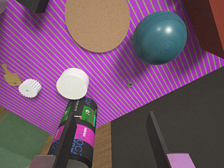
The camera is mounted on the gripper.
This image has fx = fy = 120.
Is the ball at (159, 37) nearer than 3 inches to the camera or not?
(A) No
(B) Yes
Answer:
(A) No
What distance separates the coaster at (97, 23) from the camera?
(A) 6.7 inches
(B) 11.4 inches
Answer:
(A) 6.7 inches
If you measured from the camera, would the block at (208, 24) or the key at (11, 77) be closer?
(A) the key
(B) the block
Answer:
(B) the block
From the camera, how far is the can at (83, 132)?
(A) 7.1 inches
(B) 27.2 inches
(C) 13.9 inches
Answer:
(A) 7.1 inches
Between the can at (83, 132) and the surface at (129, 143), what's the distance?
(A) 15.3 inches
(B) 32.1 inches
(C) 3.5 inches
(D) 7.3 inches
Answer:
(A) 15.3 inches
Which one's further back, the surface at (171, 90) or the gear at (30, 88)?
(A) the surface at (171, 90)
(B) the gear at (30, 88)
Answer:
(A) the surface at (171, 90)
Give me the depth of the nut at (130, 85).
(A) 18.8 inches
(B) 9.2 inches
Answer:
(B) 9.2 inches
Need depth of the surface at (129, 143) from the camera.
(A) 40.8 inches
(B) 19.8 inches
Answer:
(B) 19.8 inches
